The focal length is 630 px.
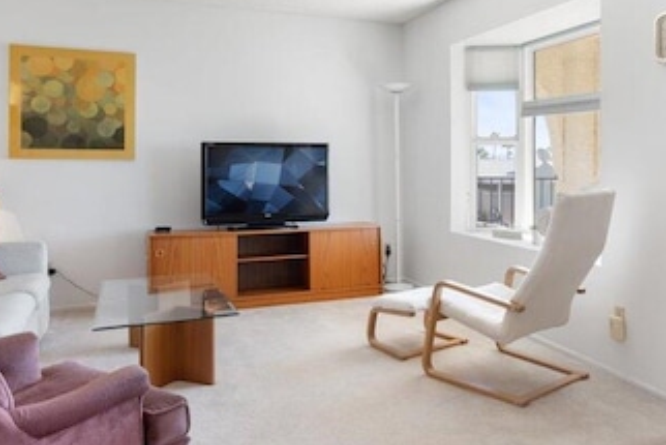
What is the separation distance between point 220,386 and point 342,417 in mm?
799

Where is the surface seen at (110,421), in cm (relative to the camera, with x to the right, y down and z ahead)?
(-61, 56, 199)

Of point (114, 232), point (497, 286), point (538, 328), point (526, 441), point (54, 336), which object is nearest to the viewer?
point (526, 441)

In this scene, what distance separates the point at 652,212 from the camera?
2945 millimetres

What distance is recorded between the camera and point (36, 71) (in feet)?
17.1

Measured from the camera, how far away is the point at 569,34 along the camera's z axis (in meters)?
4.14

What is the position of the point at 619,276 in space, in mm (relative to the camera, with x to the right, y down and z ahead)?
(1533, 291, 3200)

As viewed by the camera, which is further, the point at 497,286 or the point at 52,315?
the point at 52,315

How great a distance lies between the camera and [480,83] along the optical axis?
491 centimetres

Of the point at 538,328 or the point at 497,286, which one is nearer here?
the point at 538,328

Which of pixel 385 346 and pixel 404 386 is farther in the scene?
pixel 385 346

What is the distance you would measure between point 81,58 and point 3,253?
167 centimetres

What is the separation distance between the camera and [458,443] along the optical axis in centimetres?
262

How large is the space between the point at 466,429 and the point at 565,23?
2.76m

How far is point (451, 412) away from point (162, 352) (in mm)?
1551

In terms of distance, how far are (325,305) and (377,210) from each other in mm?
1236

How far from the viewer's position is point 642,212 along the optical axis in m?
3.02

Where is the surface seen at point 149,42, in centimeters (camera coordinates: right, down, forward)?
(-148, -151, 542)

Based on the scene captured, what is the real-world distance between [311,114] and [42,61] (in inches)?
84.4

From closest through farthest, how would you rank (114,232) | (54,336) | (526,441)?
(526,441)
(54,336)
(114,232)

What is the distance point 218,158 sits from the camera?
17.5ft

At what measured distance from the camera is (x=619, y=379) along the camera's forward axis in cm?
321

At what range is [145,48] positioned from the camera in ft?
17.8
